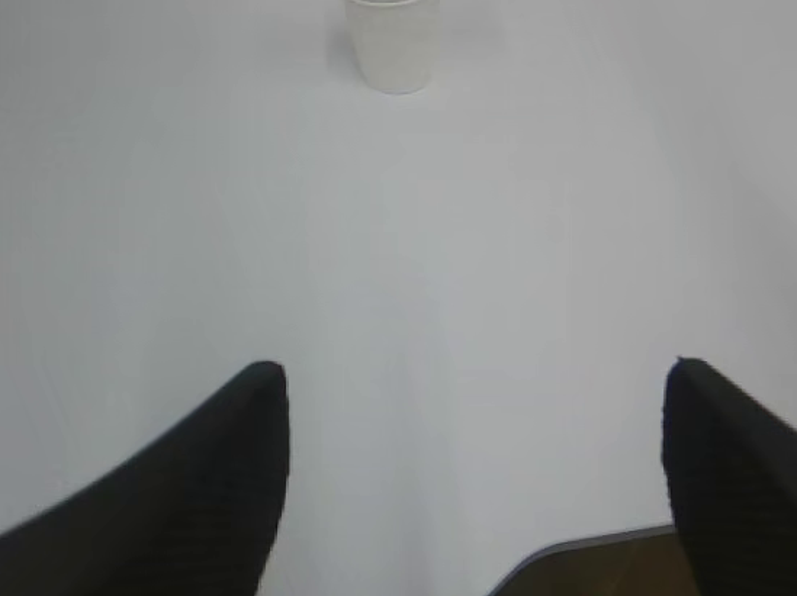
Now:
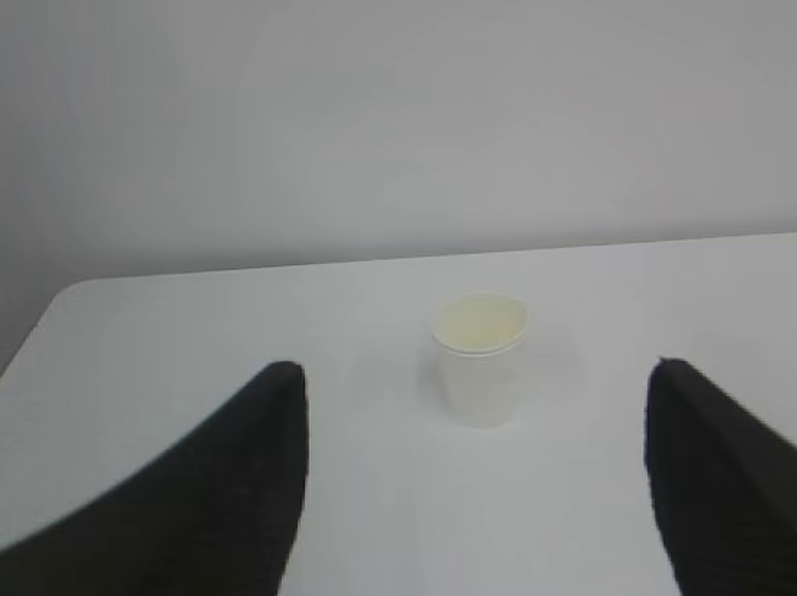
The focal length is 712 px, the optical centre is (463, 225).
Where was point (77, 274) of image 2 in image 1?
out of view
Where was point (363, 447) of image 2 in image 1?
[271, 111]
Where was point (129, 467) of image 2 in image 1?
[15, 131]
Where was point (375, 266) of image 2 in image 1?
out of view
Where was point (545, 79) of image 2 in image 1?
out of view
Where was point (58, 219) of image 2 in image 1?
out of view
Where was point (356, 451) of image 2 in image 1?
[263, 114]
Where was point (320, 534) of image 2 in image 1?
[229, 186]
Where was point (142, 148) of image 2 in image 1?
out of view
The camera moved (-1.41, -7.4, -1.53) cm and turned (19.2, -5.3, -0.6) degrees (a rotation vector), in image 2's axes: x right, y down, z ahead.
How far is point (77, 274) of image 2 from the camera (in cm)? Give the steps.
In image 1: out of view, so can't triangulate
Estimated depth ≈ 77.5 cm
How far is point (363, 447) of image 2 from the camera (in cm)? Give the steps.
In image 1: (271, 111)
Lens distortion: small
Without the rotation = (271, 111) rotated by (-19.2, 5.3, 0.6) degrees = (340, 350)
Parallax in y = 350 - 447 = -97 px
Pixels from centre = 350 - 225 = 125 px
Depth = (focal length * move down - pixels from centre * move ahead) / parallax = (712 * (-7.4) - 125 * (-1.53)) / (-97) = (-5268.8 - (-191.25)) / (-97) = -5077.55 / (-97) = 52.3 cm
